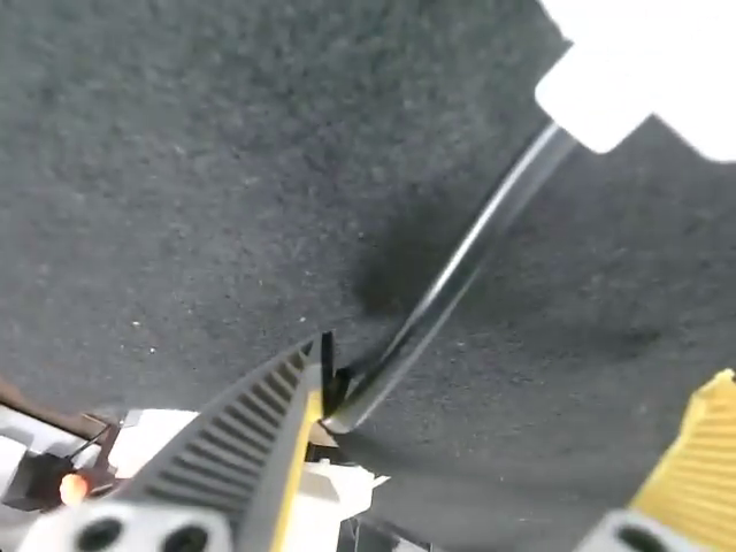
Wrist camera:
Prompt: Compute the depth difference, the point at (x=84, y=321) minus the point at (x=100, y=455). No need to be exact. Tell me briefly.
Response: -7 centimeters, approximately.

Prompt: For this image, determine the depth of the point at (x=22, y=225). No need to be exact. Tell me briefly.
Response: It's 12 centimeters away.

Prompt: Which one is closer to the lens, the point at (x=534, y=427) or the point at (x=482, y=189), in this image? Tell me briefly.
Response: It looks like the point at (x=482, y=189) is nearer.

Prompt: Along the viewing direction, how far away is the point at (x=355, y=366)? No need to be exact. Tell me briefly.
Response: I'd estimate 15 centimeters.

